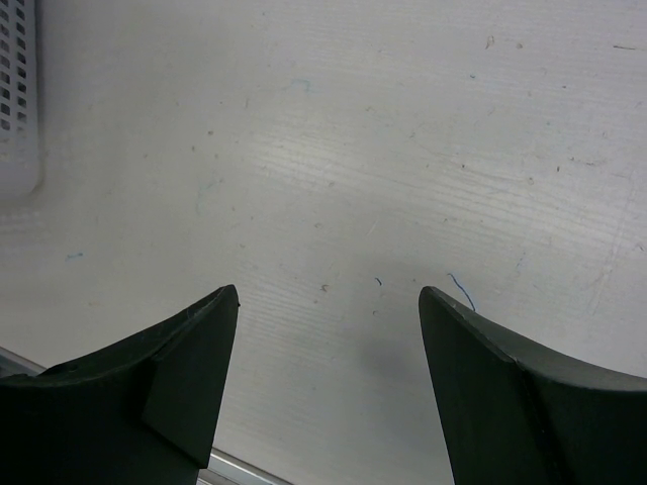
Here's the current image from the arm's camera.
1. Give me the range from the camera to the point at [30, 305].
Somewhere near 11.2 inches.
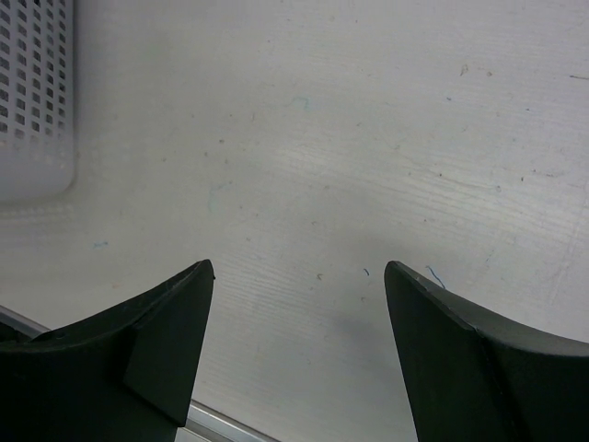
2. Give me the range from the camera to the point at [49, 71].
Somewhere near 10.9 inches.
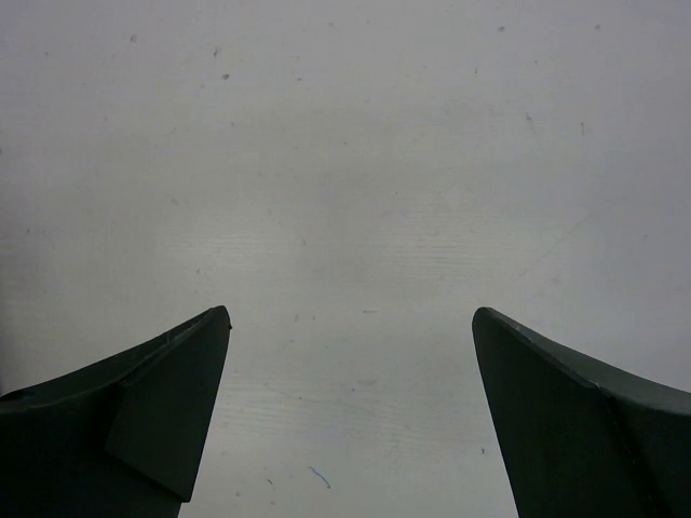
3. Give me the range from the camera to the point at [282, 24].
Somewhere near 15.3 inches.
